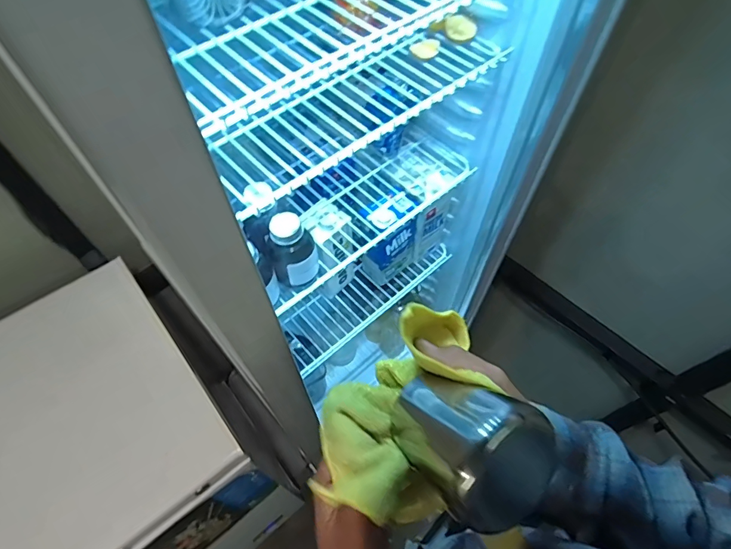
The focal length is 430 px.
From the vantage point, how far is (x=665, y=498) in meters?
0.327

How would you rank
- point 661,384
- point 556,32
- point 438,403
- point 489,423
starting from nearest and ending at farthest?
point 489,423 < point 438,403 < point 556,32 < point 661,384

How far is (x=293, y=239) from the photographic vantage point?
522mm

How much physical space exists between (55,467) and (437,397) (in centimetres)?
95.4

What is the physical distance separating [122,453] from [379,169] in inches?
33.64

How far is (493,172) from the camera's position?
0.710 metres

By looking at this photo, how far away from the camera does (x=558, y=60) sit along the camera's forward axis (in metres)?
0.514

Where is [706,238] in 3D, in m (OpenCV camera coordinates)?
(0.613, -0.063, 0.768)

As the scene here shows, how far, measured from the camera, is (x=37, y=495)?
2.727 ft

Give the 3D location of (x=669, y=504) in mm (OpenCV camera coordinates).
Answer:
(232, 176, 325)

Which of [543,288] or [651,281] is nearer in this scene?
[651,281]

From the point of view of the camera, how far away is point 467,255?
35.39 inches

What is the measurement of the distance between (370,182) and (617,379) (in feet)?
2.488

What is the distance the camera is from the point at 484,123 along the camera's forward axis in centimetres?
66.1

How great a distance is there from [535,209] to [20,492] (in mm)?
1151

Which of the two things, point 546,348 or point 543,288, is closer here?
point 543,288

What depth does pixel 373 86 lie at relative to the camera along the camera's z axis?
1.717ft

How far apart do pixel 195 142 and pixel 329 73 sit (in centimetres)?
38.8

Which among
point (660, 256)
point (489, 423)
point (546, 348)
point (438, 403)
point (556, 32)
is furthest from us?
point (546, 348)

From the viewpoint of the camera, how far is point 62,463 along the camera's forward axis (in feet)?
2.902

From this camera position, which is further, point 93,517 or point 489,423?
point 93,517

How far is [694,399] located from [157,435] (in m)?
1.169

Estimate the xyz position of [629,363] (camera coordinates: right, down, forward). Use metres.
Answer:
(0.563, 0.190, 0.912)
